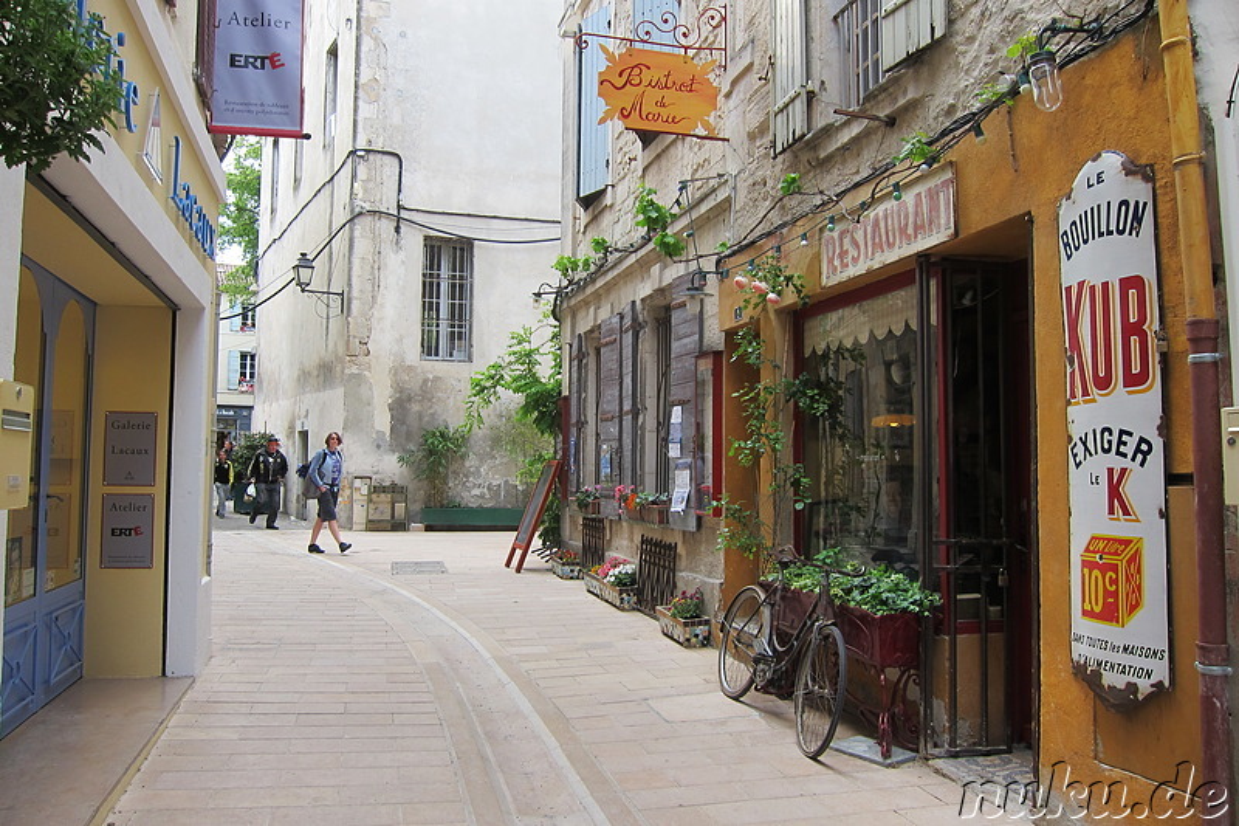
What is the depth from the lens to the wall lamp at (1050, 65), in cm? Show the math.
Opposite edges: (1090, 21), (1045, 112)
Physical span parallel to the image plane ≈ 40.8 cm
Apparent span = √((1090 − 1045)² + (112 − 21)²) = 102 px
Focal length ≈ 970 px
Depth = focal length × physical span ÷ apparent span = 970 × 40.8 ÷ 102 = 388.0 cm
